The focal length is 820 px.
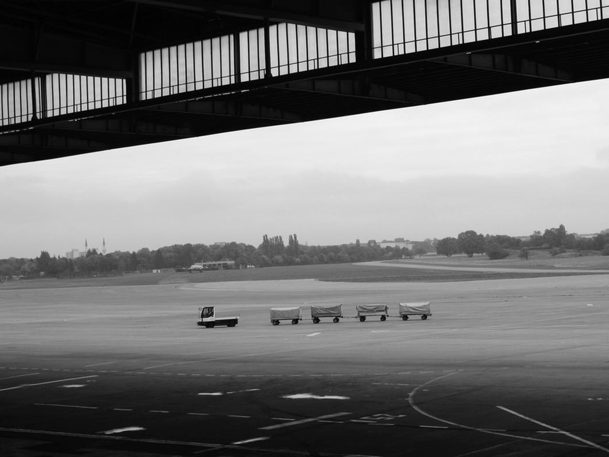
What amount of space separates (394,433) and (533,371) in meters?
10.3

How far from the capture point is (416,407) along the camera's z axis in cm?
2138

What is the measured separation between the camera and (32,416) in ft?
76.1

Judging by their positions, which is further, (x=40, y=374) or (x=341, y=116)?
(x=341, y=116)

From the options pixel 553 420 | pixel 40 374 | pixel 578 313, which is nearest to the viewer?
pixel 553 420

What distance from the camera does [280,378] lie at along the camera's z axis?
92.8 feet

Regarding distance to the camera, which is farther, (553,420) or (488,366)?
(488,366)

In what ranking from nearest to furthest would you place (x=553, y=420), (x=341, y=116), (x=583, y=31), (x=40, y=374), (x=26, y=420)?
1. (x=553, y=420)
2. (x=26, y=420)
3. (x=583, y=31)
4. (x=40, y=374)
5. (x=341, y=116)

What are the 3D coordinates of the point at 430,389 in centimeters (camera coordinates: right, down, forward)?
(374, 477, 2425)

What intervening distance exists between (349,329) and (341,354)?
15.2 m

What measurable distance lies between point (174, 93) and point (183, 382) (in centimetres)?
1581

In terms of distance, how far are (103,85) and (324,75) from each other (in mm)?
14386

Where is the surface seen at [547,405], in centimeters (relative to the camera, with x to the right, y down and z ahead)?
(613, 446, 2052)

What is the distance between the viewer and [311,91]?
35974 mm

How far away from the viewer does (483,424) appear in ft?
60.6

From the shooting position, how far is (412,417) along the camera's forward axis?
19890 mm

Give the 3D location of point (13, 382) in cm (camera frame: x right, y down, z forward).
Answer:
(-1104, 584, 3145)

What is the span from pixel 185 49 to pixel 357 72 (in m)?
10.2

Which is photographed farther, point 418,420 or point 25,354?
point 25,354

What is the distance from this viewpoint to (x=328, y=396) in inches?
938

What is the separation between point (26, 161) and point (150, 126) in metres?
14.4

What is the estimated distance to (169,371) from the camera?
32184mm

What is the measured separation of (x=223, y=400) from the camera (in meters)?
24.1
